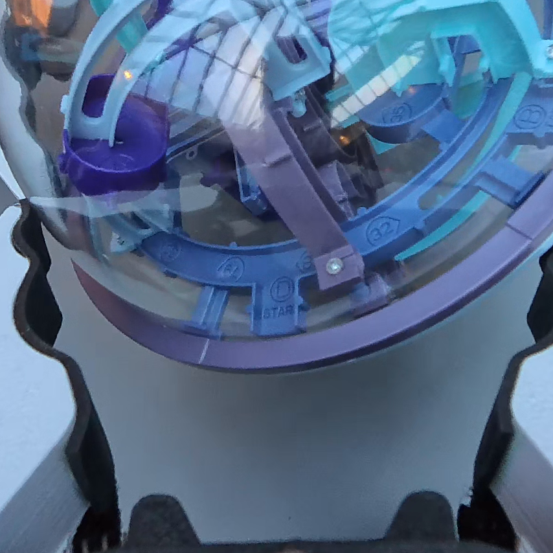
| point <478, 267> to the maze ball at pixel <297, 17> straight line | 5.7 centimeters |
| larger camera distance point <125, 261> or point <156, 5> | point <125, 261> |
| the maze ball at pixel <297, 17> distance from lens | 9.0 centimeters |
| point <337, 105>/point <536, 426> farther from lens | point <337, 105> |
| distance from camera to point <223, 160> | 10.1 centimeters |
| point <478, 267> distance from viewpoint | 9.8 centimeters |
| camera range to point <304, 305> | 10.6 centimeters |
